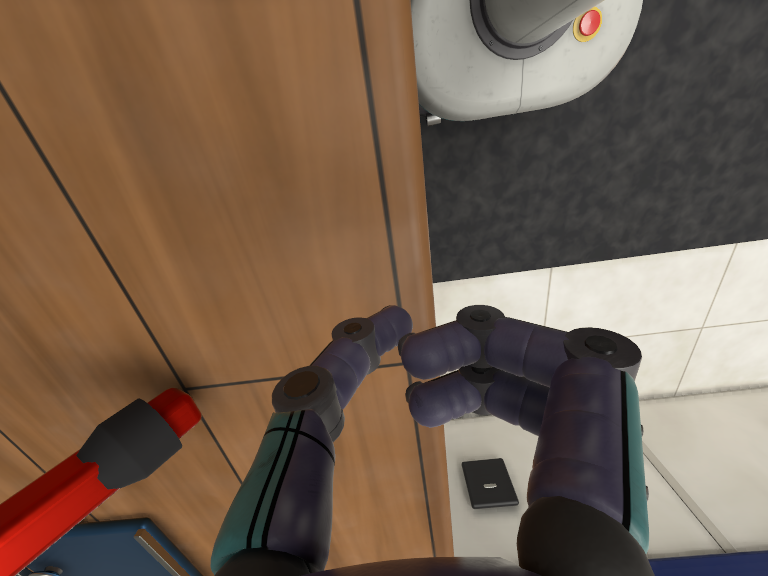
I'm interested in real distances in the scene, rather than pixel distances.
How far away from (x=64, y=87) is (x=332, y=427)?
163mm

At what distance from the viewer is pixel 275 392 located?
2.52 inches

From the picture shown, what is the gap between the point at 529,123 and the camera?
2.638 feet

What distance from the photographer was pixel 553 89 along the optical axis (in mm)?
552

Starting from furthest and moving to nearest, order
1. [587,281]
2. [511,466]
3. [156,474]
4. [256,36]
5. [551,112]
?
1. [511,466]
2. [587,281]
3. [551,112]
4. [156,474]
5. [256,36]

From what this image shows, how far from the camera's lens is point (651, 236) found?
950 mm

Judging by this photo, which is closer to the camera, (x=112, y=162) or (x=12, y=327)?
(x=112, y=162)

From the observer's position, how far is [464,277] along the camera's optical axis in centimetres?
101.1

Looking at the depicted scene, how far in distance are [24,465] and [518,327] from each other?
0.354 m

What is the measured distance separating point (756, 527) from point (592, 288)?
807 millimetres

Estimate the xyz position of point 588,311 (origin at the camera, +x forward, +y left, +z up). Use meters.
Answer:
(1.102, -0.756, -0.087)

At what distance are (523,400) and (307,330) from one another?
0.125 meters

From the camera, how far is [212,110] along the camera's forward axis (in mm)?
119

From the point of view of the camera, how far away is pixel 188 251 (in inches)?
5.72

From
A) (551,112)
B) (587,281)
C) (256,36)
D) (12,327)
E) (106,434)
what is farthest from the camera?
(587,281)

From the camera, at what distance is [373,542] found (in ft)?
0.898

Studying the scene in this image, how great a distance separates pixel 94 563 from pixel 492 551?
104.2 cm

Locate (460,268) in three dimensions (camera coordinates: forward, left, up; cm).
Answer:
(99.6, -25.5, 6.5)

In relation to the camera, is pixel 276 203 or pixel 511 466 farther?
pixel 511 466

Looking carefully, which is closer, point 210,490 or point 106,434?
point 106,434

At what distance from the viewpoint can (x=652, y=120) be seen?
803mm

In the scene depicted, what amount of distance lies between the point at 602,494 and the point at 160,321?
19.6 centimetres

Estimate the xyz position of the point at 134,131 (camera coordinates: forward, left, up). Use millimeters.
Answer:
(122, 102, 64)
